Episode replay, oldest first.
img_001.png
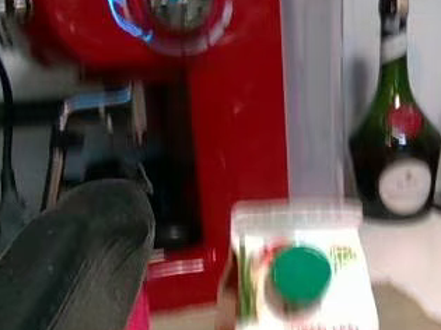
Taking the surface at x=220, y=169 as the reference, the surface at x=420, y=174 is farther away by 15 cm.
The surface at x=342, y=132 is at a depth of 49 cm.
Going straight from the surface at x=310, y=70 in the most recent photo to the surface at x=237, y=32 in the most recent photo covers 7 cm.
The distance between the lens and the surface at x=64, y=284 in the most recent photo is 7 cm.
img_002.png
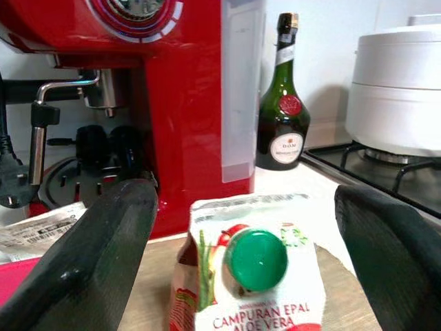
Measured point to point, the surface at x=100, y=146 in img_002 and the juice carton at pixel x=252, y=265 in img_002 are 33 cm apart.
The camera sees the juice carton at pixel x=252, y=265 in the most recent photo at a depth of 13 cm.
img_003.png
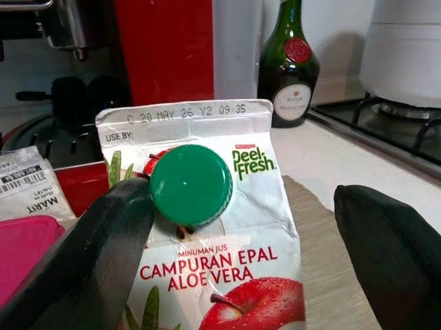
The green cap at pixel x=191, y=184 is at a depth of 9 cm.
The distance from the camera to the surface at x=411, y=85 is 36 cm.
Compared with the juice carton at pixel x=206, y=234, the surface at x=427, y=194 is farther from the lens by 17 cm.
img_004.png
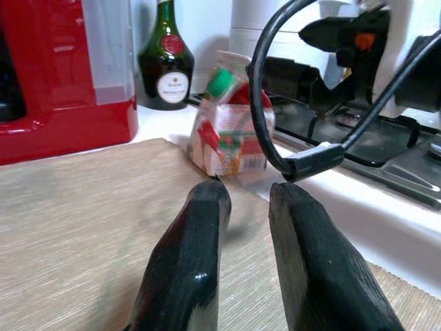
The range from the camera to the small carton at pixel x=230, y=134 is 27 cm.
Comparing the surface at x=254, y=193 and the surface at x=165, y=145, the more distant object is the surface at x=165, y=145.
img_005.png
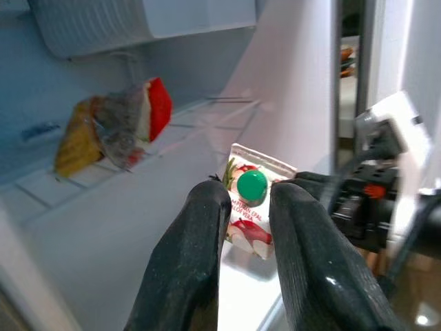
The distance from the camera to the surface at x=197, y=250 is 6 cm.
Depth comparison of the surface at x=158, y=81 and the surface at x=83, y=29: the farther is the surface at x=83, y=29.
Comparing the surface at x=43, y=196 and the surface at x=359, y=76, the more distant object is the surface at x=359, y=76.
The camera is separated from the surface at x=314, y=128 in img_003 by 43 cm.
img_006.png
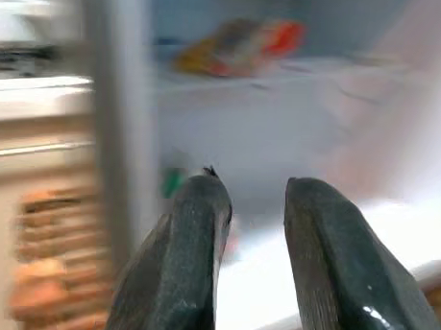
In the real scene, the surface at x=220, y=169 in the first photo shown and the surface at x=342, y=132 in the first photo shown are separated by 12 cm, point to point.
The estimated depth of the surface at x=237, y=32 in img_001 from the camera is 41 cm.
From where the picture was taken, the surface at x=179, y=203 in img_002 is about 30 cm away.
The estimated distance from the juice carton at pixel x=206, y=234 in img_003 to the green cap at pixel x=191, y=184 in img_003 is 2 cm.
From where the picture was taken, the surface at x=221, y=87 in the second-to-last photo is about 49 cm away.
